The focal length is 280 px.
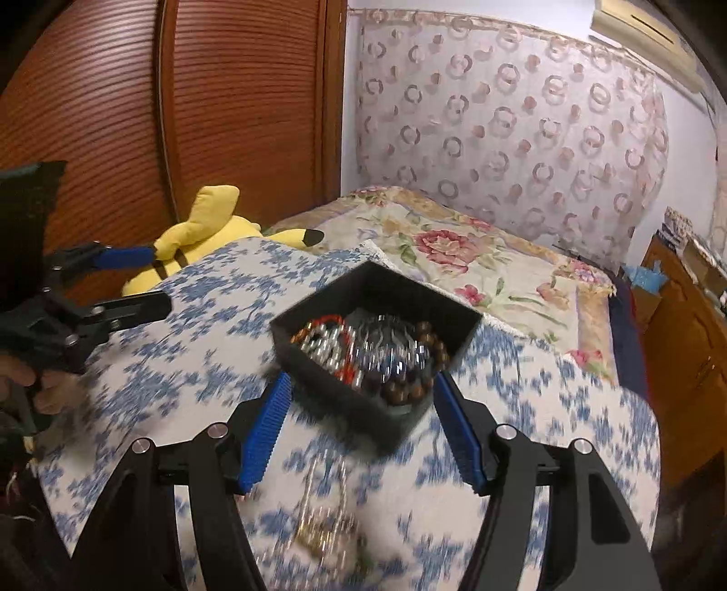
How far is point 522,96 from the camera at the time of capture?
118.3 cm

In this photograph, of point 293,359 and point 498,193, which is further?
point 498,193

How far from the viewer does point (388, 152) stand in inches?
75.55

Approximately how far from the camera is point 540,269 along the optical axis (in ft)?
3.12

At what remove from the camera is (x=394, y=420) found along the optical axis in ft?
0.51

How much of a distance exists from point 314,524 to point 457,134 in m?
2.08

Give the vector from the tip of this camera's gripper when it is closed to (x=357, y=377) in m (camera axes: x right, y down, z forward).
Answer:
(-0.005, 0.021, 0.092)

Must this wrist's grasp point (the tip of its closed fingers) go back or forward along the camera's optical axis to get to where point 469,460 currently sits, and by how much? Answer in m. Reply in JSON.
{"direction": "back", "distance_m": 0.060}

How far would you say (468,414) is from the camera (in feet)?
0.27

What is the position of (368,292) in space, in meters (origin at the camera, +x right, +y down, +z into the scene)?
(0.007, -0.015, 0.297)

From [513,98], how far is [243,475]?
2076 mm

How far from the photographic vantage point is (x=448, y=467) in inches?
7.08

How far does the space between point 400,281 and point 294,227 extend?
0.80 meters

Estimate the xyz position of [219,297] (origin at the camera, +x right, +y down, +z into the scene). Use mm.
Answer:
(-178, -12, 320)

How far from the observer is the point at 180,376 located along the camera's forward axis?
22.6cm

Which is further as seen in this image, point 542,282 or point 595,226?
point 595,226

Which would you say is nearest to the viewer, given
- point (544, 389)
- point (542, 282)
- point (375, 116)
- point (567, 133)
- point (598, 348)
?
point (544, 389)

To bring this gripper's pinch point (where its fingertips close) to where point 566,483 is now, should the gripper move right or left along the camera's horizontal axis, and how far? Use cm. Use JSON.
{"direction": "right", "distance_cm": 5.7}

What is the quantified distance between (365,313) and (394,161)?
200.1 cm

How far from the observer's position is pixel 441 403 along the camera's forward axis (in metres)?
0.10

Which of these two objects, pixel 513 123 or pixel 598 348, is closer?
pixel 598 348

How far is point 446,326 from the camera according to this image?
25.2cm

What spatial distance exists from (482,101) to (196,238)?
186.2cm

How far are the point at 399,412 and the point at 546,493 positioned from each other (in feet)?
0.49

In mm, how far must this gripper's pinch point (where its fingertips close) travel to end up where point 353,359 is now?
102

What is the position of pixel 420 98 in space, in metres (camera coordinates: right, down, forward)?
(0.414, -1.464, 1.540)

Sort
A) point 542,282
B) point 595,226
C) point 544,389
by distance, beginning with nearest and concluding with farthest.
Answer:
point 544,389
point 542,282
point 595,226
